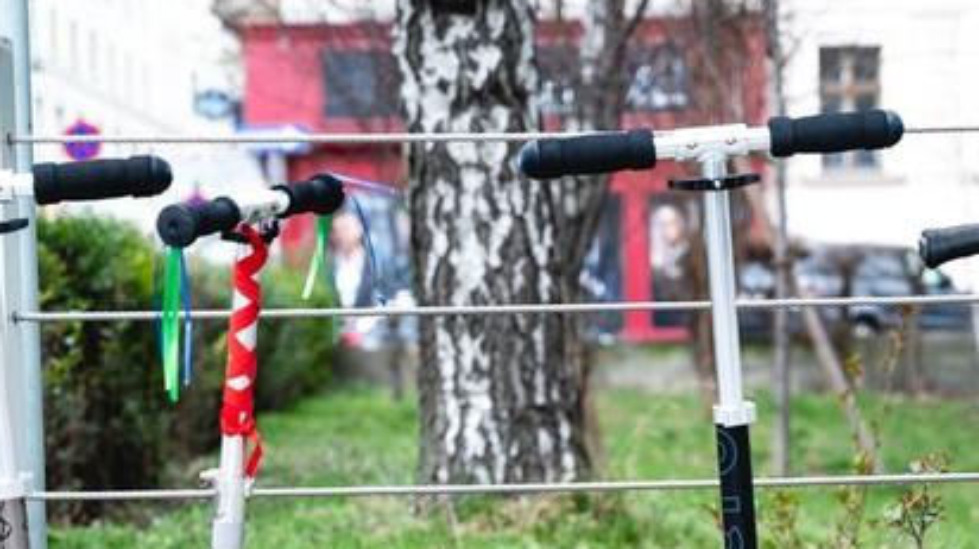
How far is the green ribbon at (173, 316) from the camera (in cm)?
408.6
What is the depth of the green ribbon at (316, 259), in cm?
427.3
